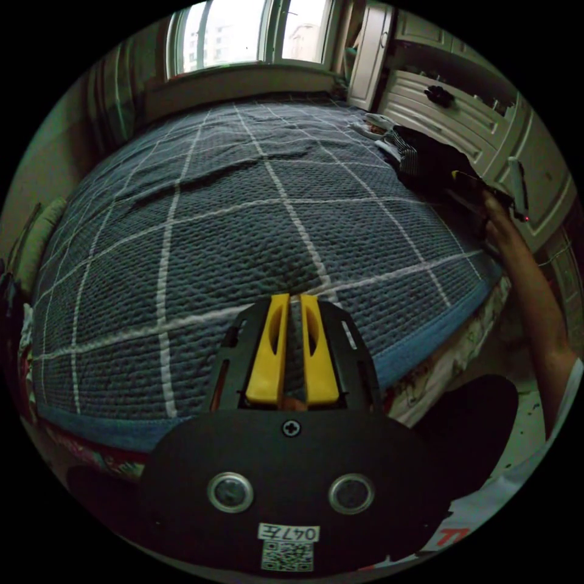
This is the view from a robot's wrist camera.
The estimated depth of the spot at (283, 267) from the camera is 0.24m.
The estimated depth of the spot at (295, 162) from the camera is 0.39m.
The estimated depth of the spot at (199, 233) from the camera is 0.25m.
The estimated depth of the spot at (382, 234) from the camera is 0.30m.
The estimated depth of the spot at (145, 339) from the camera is 0.17m.
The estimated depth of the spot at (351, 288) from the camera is 0.24m.
